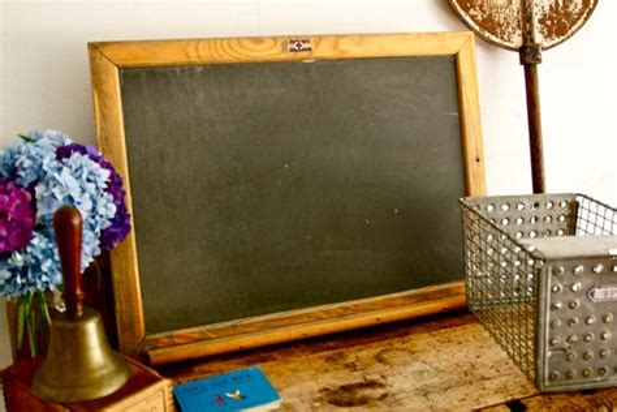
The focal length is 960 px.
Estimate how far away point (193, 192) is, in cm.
145.7
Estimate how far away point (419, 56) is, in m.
1.575
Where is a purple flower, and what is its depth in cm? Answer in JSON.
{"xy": [112, 189], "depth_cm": 130.8}
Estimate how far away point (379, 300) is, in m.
1.540
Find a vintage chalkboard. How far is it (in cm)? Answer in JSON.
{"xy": [285, 185], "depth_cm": 150.8}
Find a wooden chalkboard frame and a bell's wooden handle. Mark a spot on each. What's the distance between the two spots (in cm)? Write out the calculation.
Wooden chalkboard frame: at (268, 52), depth ≈ 147.9 cm
Bell's wooden handle: at (70, 256), depth ≈ 115.4 cm
Offset across the image ≈ 37.2 cm
Depth offset = 147.9 - 115.4 = 32.5 cm
Distance = √(offset across the image² + depth offset²) = √(37.2² + 32.5²) = 49.4 cm
